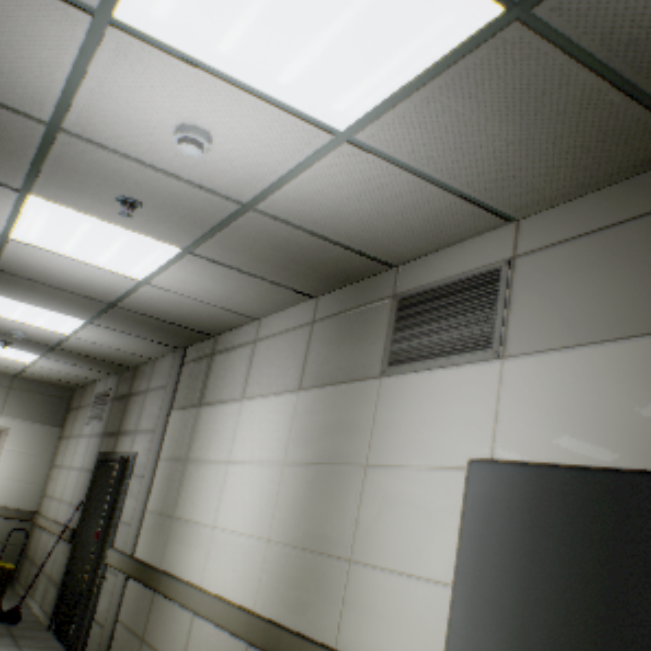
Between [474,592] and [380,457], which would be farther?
[380,457]

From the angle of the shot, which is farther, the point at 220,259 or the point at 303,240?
the point at 220,259

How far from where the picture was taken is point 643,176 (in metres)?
2.74

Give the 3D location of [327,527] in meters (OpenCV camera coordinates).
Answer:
(0.02, 1.14, 4.03)

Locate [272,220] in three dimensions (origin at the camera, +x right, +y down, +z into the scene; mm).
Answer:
(-280, -583, 3870)

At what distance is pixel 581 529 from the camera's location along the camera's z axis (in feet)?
6.75

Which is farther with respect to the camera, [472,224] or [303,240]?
[303,240]

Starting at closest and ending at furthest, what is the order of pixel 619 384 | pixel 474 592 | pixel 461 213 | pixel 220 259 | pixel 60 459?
pixel 474 592 < pixel 619 384 < pixel 461 213 < pixel 220 259 < pixel 60 459

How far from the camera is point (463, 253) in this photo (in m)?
3.66

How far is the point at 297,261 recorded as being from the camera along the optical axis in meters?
4.42

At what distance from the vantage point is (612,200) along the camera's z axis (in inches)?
112

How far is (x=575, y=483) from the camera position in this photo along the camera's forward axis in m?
2.11

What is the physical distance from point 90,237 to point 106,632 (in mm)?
4158

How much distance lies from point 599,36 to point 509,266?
1363 mm

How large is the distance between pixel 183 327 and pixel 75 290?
1030 millimetres

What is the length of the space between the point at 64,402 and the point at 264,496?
8868 millimetres

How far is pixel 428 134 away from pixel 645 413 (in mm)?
1331

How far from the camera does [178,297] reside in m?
5.69

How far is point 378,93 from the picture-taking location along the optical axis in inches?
101

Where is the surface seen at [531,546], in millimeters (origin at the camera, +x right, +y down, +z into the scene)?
(640, 681, 2149)

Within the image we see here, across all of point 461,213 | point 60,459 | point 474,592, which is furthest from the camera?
point 60,459

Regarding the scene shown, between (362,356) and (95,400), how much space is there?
7613 mm

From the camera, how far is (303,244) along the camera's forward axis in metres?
4.12
